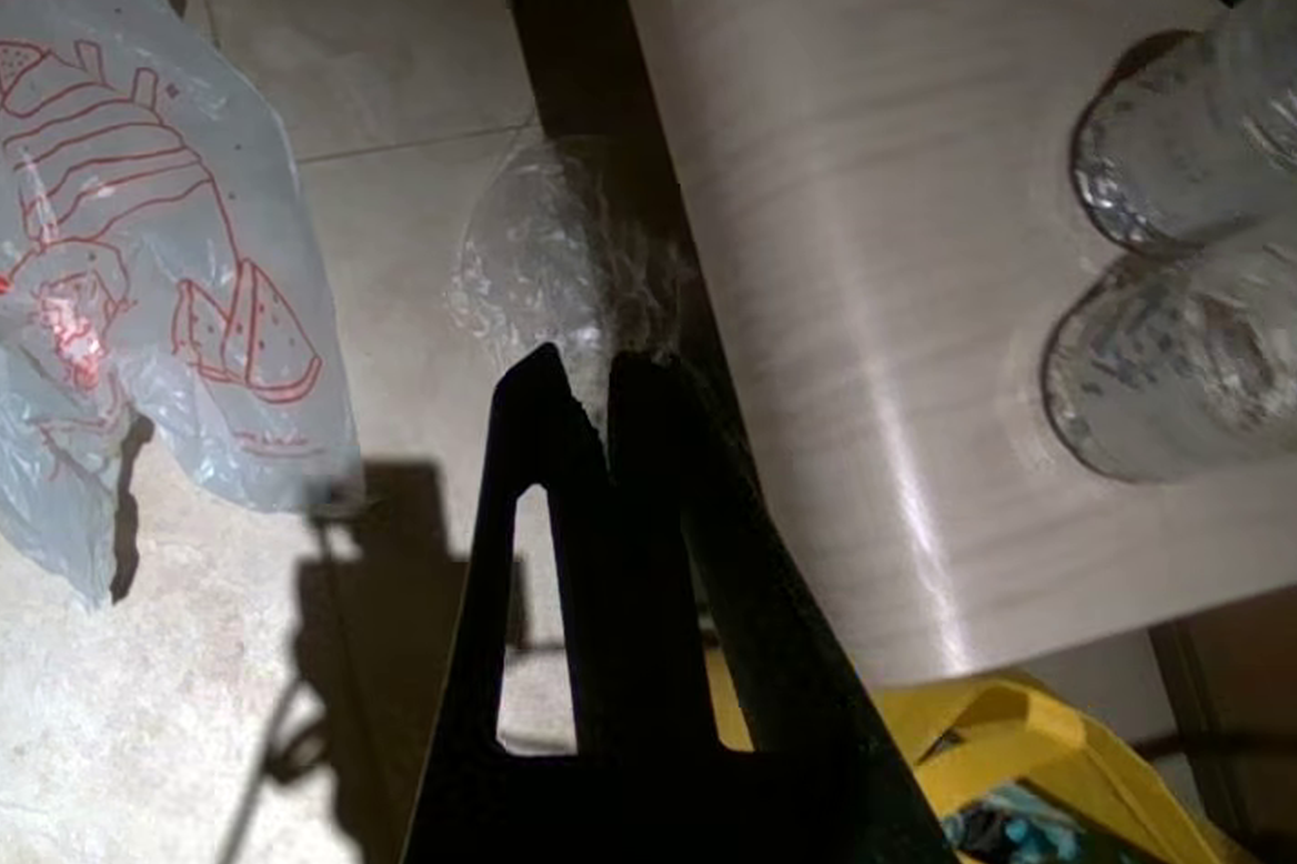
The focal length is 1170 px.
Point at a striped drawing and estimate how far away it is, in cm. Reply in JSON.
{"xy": [113, 180], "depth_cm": 67.2}
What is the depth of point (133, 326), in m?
0.675
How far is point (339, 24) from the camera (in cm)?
82.7
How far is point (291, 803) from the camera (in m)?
0.731
